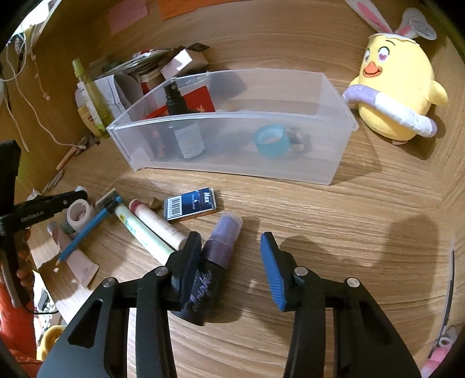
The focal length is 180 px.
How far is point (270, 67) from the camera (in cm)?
29.3
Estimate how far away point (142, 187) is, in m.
0.207
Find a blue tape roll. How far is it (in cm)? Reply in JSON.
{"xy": [272, 140], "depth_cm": 14.1}
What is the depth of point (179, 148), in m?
0.180
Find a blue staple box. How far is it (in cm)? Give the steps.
Pixel: (190, 205)
Edges: (163, 211), (215, 199)
Span in pixels = √((215 - 163)² + (211 - 199)²) = 53 px
Real span ≈ 5.3 cm
Depth = focal length × real span / span in pixels = 180 × 5.3 / 53 = 18.0 cm
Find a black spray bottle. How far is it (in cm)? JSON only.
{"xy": [182, 122], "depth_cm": 14.7}
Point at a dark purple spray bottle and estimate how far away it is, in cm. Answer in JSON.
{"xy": [221, 247], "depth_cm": 12.1}
